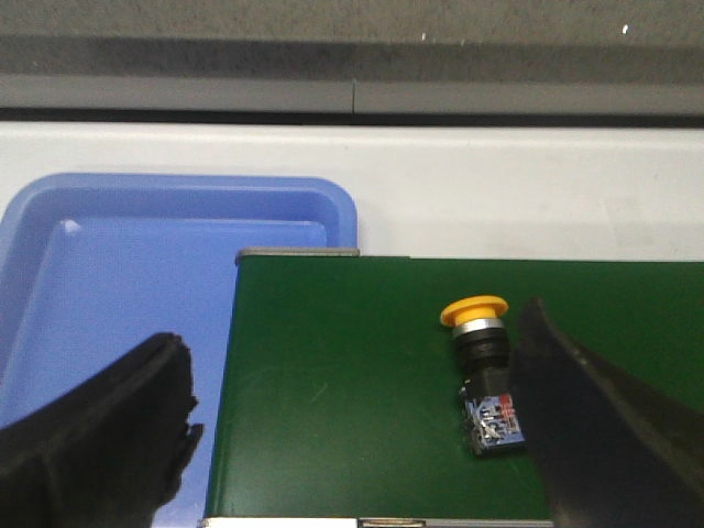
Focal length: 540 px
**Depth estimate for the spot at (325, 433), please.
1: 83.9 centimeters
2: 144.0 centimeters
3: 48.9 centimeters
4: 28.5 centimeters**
4

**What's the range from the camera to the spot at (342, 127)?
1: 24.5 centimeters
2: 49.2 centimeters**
2

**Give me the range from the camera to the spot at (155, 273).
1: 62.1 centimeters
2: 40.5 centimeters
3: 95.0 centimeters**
2

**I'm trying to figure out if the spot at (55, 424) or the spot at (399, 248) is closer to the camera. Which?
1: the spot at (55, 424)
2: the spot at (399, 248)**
1

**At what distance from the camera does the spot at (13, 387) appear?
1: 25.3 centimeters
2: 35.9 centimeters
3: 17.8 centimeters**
2

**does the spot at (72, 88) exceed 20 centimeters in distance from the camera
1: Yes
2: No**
1

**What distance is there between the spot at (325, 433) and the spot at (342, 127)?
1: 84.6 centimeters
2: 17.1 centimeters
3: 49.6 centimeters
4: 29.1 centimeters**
4

